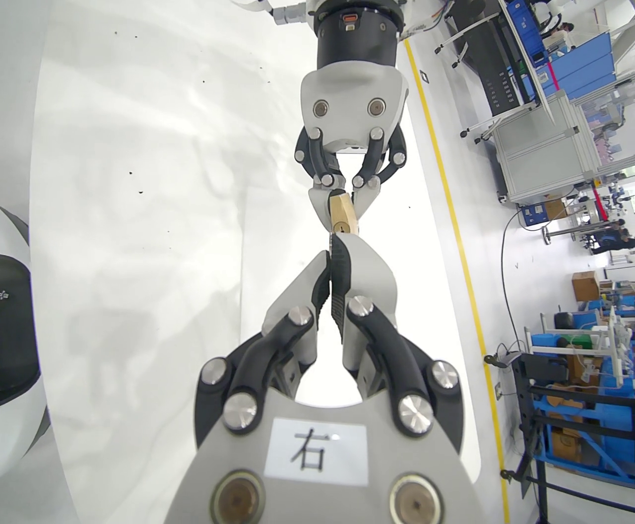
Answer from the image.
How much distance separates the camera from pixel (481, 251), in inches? around 84.0 inches
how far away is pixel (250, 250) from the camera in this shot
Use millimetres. around 278 millimetres
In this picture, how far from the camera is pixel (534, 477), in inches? around 76.0 inches
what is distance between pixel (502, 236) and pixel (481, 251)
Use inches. around 23.7 inches
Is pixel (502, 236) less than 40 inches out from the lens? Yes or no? no
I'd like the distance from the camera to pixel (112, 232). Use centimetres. around 21.3 centimetres
